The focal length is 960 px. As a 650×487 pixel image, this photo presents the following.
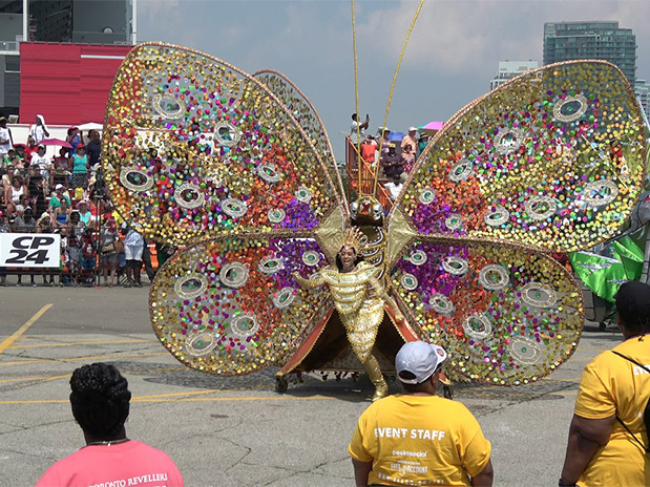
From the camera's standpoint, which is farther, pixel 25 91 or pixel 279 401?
pixel 25 91

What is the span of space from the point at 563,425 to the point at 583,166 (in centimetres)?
247

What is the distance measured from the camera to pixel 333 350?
887cm

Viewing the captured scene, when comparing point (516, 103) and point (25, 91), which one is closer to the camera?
point (516, 103)

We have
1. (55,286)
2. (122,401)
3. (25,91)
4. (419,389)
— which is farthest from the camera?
(25,91)

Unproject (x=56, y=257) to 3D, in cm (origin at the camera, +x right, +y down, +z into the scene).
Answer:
(-524, 28, 1885)

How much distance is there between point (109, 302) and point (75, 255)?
3267mm

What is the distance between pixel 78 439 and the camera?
7062 mm

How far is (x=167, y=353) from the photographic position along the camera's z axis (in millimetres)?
11630

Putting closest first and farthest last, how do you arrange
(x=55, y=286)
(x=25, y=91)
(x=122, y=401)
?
(x=122, y=401)
(x=55, y=286)
(x=25, y=91)

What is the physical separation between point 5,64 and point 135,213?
32904 mm

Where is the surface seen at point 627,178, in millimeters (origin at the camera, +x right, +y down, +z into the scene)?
(2763, -590, 8784)

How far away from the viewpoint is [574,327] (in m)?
8.66

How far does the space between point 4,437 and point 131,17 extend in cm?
3823

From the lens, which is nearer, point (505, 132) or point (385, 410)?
point (385, 410)

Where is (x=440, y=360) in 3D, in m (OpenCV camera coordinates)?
(0.46, 0.46, 3.82)

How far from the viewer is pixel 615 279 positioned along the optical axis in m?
13.1

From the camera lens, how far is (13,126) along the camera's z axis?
27766 mm

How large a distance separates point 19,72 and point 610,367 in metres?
38.6

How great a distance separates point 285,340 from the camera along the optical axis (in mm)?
9012

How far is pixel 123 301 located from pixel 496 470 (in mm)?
11125

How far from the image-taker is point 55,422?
7.60 m

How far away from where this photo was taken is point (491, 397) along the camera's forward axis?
888cm
